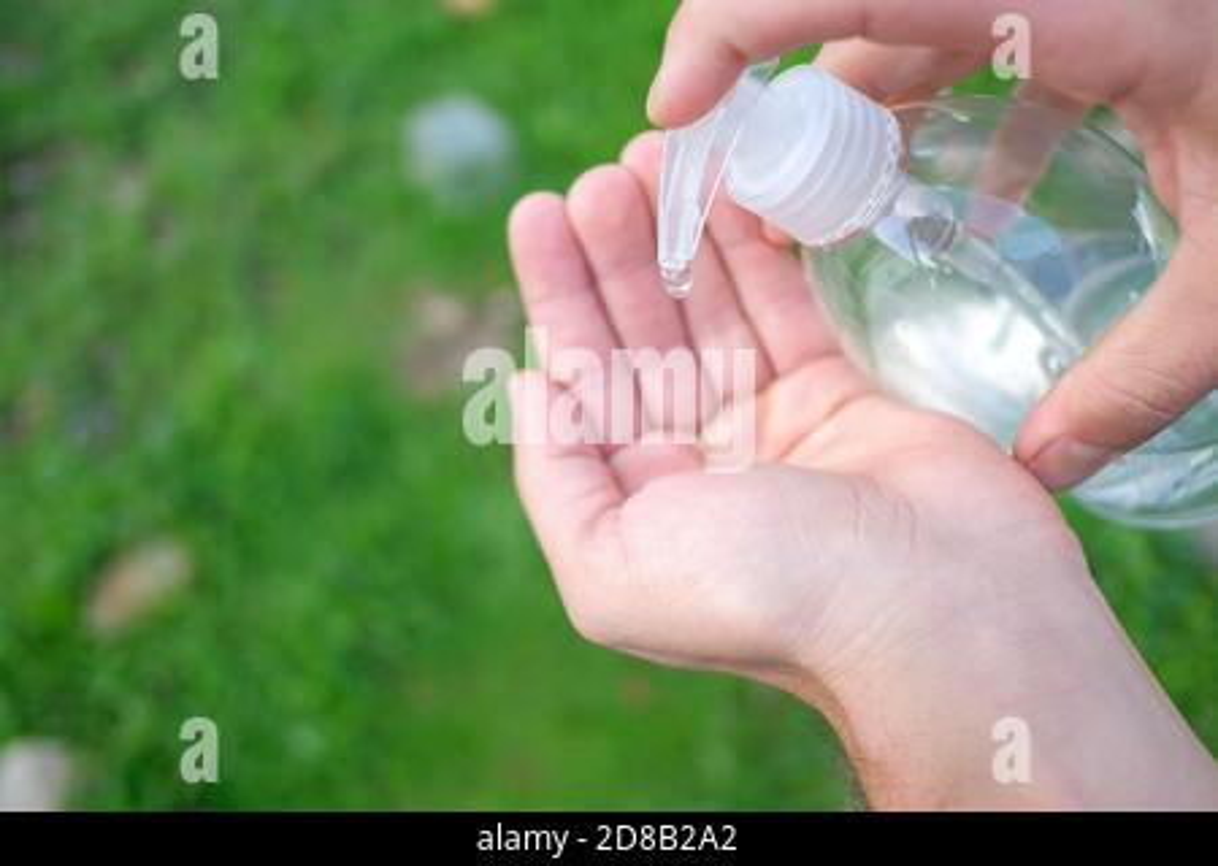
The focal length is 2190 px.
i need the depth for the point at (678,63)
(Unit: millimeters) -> 394 mm
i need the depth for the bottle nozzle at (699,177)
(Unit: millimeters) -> 411 mm
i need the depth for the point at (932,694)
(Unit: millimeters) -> 416 mm
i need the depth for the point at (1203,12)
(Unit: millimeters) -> 394 mm
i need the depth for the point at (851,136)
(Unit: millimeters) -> 409 mm
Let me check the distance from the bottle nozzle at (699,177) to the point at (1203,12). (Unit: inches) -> 3.8 in
